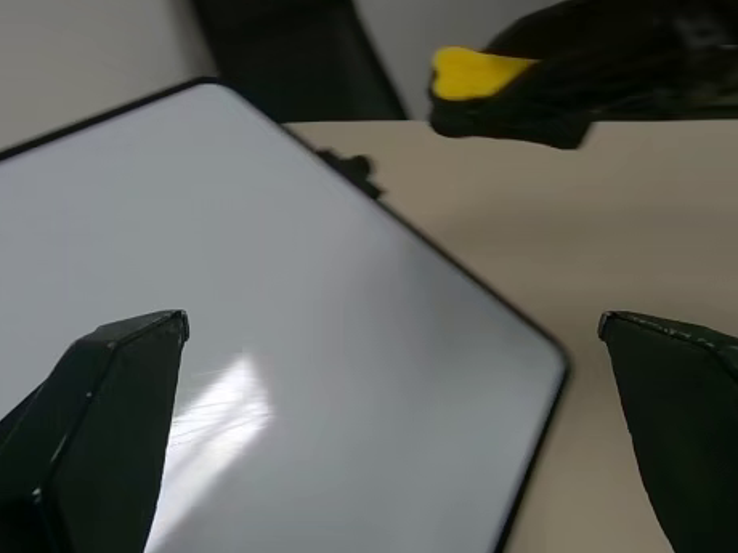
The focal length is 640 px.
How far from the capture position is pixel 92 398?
0.218ft

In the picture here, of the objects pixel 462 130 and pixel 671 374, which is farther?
pixel 462 130

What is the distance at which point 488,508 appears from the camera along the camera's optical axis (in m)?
0.192

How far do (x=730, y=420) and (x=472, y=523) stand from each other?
0.420ft

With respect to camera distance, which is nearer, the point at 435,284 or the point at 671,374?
the point at 671,374

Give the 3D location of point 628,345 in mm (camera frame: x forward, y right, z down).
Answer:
(97, 39, 10)

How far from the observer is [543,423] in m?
0.232

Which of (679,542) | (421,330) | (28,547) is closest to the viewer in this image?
(28,547)

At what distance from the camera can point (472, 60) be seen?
23.6 cm

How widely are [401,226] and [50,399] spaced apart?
8.38 inches

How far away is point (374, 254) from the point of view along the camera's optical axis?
0.825ft

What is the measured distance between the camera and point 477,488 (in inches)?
7.73

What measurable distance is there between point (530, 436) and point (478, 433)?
0.076 ft

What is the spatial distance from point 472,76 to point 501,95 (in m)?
0.014

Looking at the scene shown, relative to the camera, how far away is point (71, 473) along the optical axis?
61 millimetres

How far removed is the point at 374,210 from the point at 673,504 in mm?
199

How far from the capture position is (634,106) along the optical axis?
21.3 centimetres

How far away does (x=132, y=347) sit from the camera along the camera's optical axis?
7.8cm

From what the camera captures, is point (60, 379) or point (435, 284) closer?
point (60, 379)

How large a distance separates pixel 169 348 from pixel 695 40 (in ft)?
0.608

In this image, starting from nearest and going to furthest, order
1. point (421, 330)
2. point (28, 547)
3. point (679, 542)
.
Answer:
point (28, 547) < point (679, 542) < point (421, 330)

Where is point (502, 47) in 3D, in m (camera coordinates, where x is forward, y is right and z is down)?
(0.238, 0.050, -0.086)

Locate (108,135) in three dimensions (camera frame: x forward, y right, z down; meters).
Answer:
(0.230, -0.097, -0.052)
